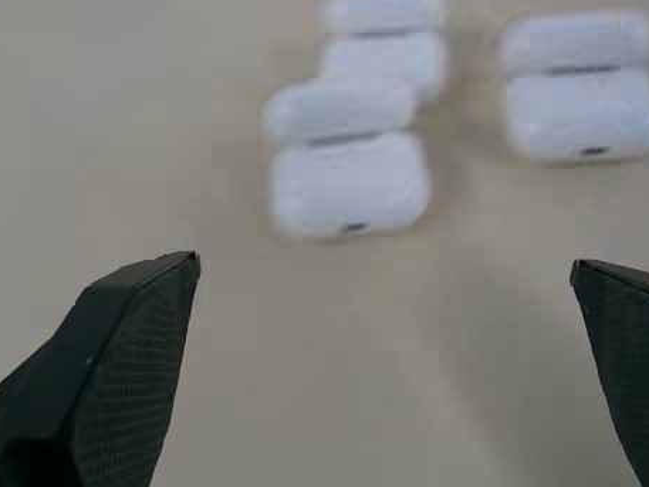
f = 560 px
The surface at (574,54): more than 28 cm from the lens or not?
no
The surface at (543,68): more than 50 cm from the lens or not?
no
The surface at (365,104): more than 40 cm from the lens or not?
no
